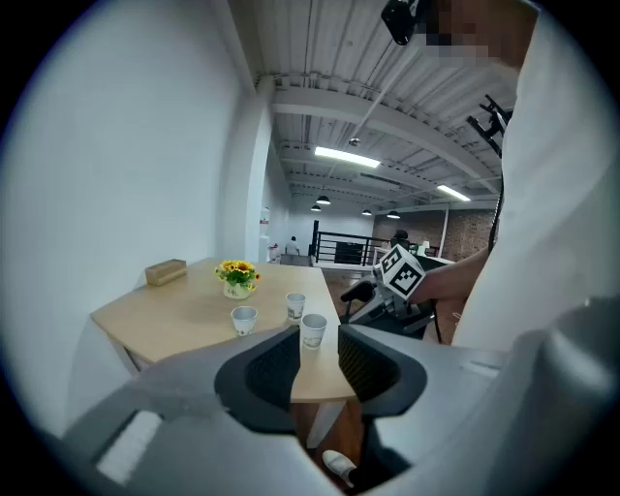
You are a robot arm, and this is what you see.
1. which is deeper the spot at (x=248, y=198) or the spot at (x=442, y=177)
spot at (x=442, y=177)
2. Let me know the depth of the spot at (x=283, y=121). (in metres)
2.09
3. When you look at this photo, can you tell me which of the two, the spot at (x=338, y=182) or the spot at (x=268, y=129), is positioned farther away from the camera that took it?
spot at (x=338, y=182)
